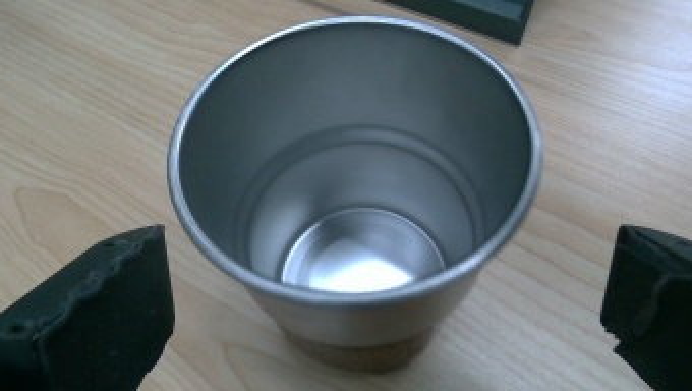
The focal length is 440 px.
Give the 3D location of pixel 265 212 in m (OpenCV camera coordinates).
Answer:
(-0.025, 0.005, 0.138)

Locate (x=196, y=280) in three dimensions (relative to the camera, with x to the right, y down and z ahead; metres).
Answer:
(-0.058, 0.033, 0.170)

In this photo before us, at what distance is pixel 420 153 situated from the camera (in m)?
0.14

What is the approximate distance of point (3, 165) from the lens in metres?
0.21

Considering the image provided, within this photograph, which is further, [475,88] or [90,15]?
[90,15]

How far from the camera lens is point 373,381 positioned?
14.5cm

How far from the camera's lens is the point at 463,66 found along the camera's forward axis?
114 millimetres

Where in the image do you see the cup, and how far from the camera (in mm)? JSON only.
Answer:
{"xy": [357, 182], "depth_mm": 149}

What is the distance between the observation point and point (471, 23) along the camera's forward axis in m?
0.24

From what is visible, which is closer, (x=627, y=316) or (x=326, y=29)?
(x=627, y=316)

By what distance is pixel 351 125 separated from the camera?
137 millimetres

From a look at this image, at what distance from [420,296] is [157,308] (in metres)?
0.05

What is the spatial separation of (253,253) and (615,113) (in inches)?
6.82

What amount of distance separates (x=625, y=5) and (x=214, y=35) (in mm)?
226

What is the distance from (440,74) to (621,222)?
106 millimetres

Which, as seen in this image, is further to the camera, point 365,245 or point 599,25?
point 599,25

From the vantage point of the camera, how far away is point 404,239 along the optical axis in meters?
0.15

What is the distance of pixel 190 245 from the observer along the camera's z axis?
178 millimetres
